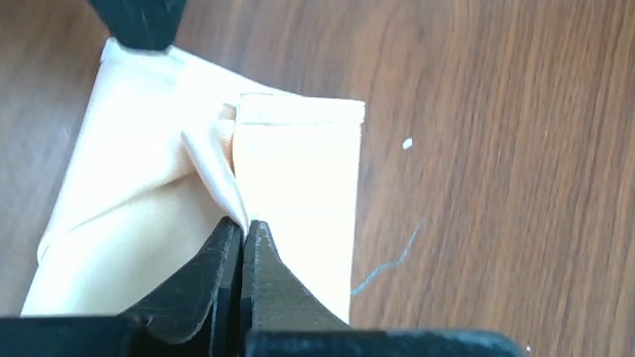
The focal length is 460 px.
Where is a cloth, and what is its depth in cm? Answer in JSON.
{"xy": [188, 144], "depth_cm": 15.2}
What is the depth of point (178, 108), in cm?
16.4
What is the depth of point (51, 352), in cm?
3.2
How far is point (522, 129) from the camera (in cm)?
22.6
